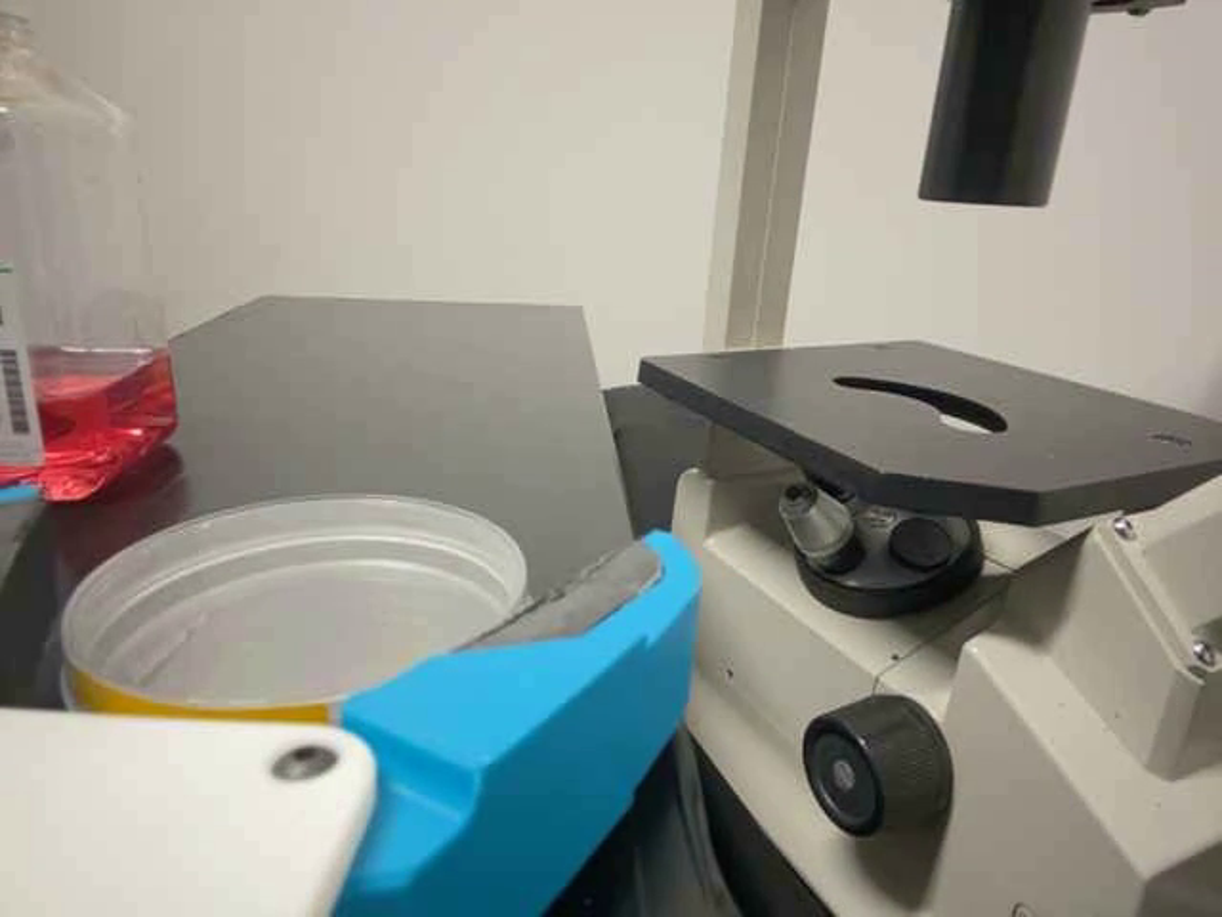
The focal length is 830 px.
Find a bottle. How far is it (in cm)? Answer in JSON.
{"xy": [86, 400], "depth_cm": 26.6}
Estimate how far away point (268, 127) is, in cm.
95.0
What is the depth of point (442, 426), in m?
0.356
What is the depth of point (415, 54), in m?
0.937
